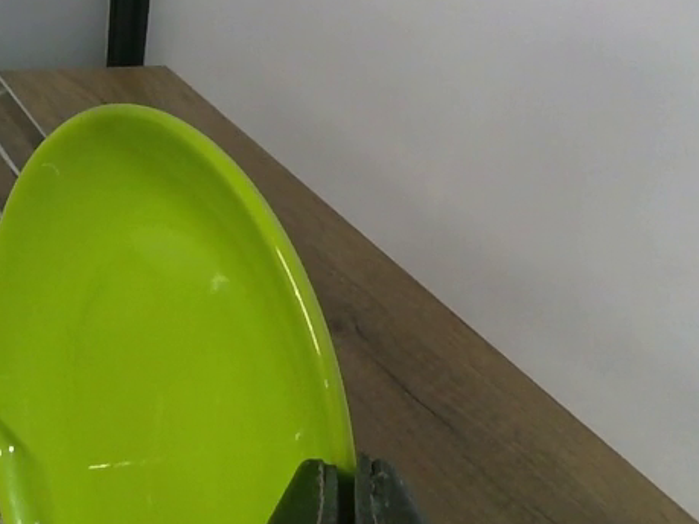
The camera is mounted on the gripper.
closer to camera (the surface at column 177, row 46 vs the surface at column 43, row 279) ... surface at column 43, row 279
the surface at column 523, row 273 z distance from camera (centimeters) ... 39
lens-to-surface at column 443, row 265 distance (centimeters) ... 43
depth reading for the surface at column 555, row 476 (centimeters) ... 34
